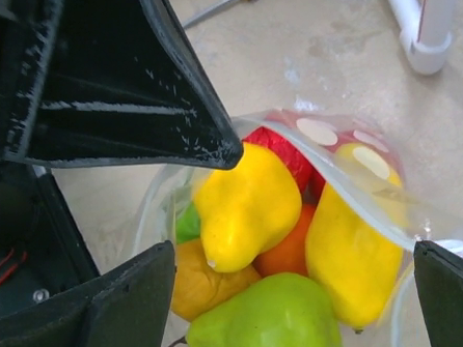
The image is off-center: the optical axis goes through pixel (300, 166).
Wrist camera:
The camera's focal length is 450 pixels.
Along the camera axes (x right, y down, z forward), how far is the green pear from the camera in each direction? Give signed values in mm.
(-17, 93, 236)
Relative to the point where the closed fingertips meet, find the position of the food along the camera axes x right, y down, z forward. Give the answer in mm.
(-27, -4, 125)
